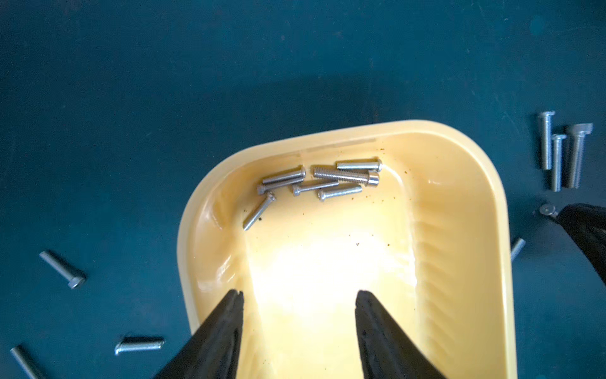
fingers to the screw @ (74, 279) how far Approximately 18.5 cm.
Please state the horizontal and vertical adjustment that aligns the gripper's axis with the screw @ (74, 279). 17.2 cm to the left, then 4.5 cm down.
